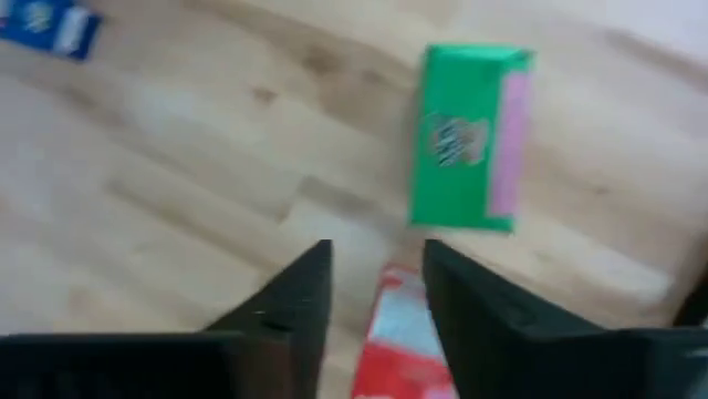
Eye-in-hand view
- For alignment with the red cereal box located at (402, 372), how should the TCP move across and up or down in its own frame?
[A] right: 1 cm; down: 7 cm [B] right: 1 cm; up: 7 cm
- [A]
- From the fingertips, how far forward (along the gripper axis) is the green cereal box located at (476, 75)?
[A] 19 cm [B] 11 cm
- [B]
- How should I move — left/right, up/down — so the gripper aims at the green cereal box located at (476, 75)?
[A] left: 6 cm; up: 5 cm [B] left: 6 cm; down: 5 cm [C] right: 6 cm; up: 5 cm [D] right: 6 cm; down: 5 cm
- [C]
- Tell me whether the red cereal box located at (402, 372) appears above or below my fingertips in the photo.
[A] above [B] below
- [B]
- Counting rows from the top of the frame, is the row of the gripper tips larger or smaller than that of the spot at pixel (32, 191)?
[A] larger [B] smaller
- [A]
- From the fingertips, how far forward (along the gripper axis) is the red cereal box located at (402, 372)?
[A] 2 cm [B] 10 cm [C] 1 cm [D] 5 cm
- [A]
